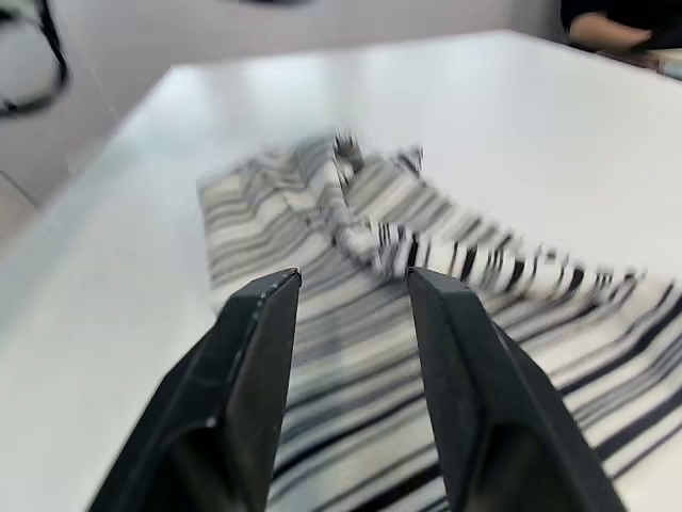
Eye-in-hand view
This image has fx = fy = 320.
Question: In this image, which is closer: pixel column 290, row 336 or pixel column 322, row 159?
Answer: pixel column 290, row 336

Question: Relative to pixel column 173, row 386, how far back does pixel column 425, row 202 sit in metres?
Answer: 0.184

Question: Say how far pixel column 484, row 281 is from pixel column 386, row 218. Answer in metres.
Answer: 0.086

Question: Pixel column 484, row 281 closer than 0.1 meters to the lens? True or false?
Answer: false

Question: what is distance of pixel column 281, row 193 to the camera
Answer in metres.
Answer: 0.261

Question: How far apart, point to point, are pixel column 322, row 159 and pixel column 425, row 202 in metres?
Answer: 0.096

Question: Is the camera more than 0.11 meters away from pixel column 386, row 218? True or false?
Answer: true

